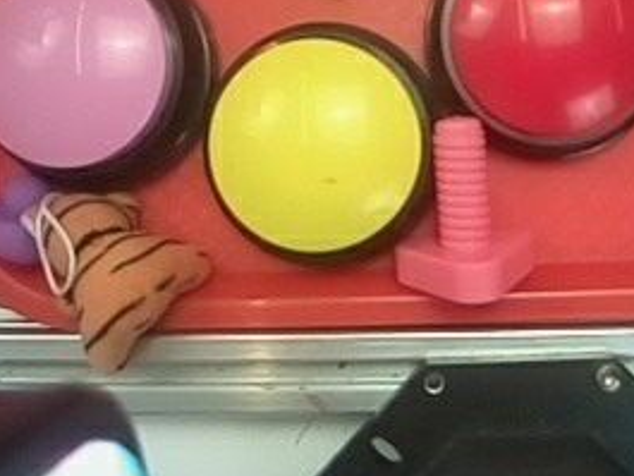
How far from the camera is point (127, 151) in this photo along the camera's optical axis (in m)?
0.277

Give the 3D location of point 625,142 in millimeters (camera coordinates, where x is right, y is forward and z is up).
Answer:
(111, 275, 34)

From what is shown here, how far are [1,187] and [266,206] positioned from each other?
10.8 cm

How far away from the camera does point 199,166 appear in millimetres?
296

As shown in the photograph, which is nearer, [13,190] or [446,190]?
[446,190]

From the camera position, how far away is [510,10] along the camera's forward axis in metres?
0.252

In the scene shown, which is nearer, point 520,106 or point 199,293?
point 520,106

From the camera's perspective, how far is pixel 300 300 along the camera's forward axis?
288 mm

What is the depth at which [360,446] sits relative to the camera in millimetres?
273

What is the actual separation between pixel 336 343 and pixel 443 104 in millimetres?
94

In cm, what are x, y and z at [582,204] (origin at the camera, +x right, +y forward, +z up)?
(9.5, 27.8, 1.1)

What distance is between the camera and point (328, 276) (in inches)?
11.44

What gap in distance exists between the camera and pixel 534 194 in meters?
0.280

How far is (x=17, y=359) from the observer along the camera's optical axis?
1.022 ft

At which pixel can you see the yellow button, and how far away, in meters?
[317, 147], 0.260 meters

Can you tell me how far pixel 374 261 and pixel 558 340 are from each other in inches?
2.83

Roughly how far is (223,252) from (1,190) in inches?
3.40
